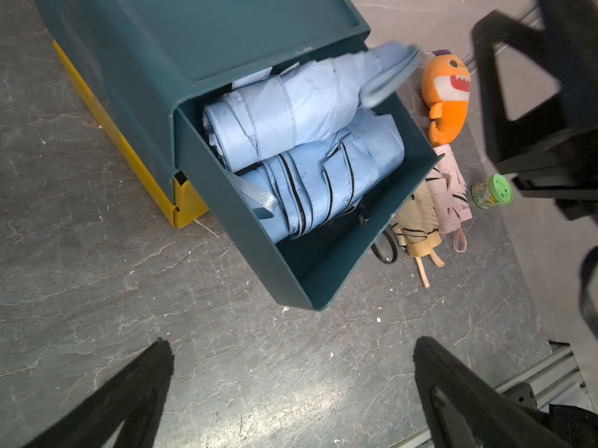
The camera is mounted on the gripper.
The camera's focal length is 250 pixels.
Q: The gripper tips — how far from the plain blue umbrella @ <284, 112>?
A: Distance is 13.2 centimetres.
Q: How far are the gripper fingertips from the black-trimmed blue umbrella @ <323, 186>?
A: 11.6 centimetres in a straight line.
Q: Must the end effector translate rightward to align with the pulled-out teal drawer @ <323, 287>? Reply YES or NO.
A: YES
Q: If the hand keeps moving straight where it points, how far until the fingertips are level with the yellow drawer @ <183, 198>?
A: 14.4 centimetres.
Q: Which way should the end effector shift to line up with the yellow drawer @ <183, 198>, left or right?
A: Confirmed: left.
